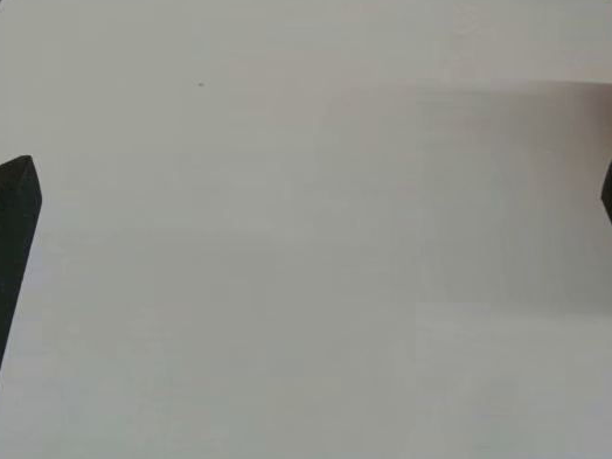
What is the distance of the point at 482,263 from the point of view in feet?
1.38

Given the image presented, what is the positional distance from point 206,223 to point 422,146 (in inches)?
6.25

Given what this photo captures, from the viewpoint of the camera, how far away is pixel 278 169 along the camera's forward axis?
0.46m

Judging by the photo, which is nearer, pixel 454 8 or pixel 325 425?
pixel 325 425

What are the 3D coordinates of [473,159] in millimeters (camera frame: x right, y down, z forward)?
(107, -45, 489)

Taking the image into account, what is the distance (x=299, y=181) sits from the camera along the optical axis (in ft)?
1.50

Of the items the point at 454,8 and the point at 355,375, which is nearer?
the point at 355,375

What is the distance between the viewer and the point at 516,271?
16.44 inches

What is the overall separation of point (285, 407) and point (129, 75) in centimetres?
28.7

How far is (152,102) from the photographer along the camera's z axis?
501 mm

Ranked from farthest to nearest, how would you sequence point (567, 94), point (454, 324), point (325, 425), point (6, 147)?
point (567, 94)
point (6, 147)
point (454, 324)
point (325, 425)

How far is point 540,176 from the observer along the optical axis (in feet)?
1.58

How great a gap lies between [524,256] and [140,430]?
0.759ft

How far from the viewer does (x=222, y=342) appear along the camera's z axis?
0.36m

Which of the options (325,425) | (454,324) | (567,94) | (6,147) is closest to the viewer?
(325,425)

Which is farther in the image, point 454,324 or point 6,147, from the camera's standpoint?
point 6,147

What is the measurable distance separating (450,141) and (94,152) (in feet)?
0.76

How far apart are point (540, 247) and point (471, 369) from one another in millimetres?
104

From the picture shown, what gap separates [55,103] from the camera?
0.49 metres

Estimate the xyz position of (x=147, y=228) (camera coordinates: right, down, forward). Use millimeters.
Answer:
(-88, -1, 414)

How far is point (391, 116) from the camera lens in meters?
0.52

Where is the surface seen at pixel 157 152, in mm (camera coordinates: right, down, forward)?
(-93, -48, 463)

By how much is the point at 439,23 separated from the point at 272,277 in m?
0.32
